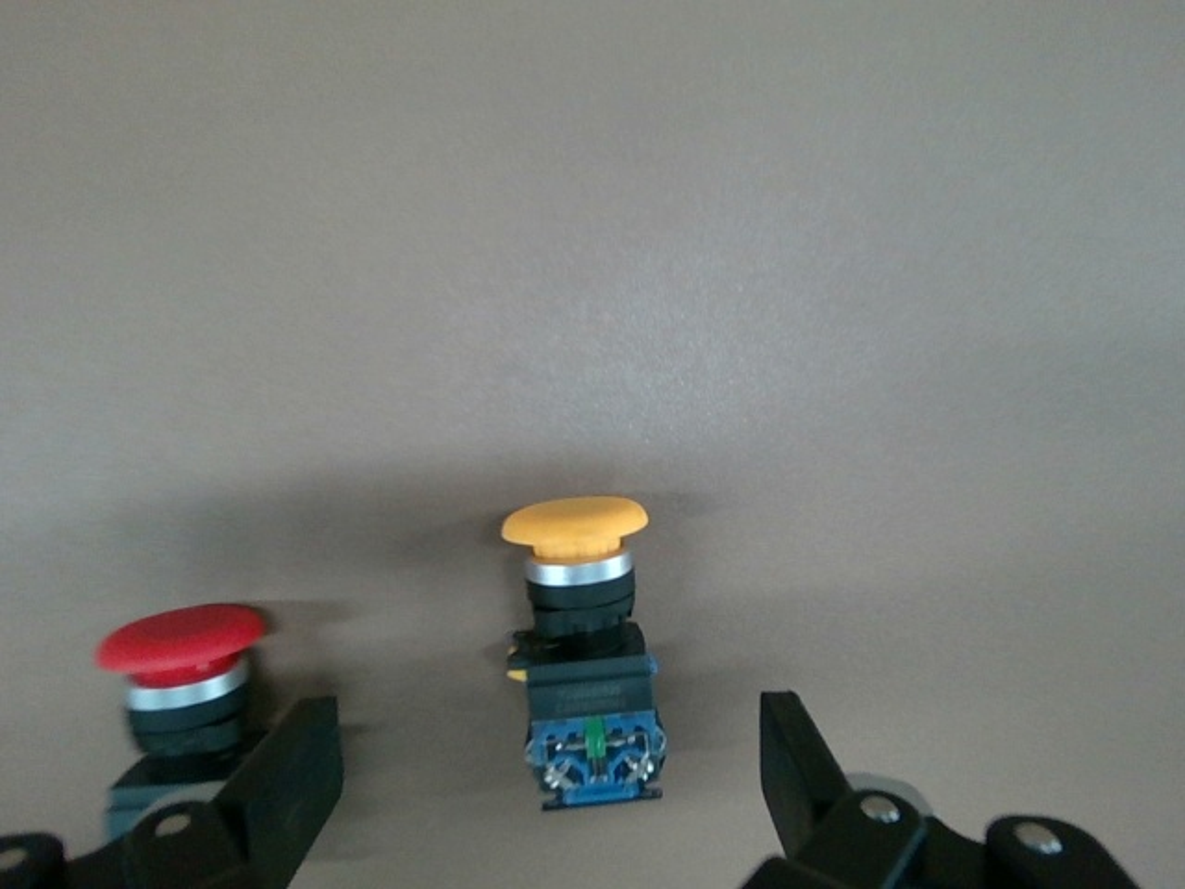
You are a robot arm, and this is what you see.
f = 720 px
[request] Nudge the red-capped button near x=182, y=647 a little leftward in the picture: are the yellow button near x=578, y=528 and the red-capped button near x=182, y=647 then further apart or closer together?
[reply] further apart
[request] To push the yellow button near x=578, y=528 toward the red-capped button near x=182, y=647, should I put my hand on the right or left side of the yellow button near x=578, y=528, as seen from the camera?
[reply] right
